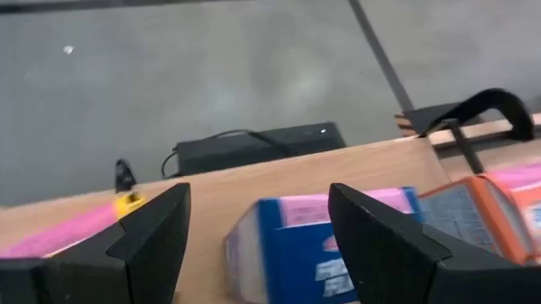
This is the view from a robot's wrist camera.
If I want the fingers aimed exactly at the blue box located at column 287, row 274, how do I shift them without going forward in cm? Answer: Right by 0.9 cm, then down by 2.7 cm.
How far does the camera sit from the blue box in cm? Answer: About 11.2 cm.
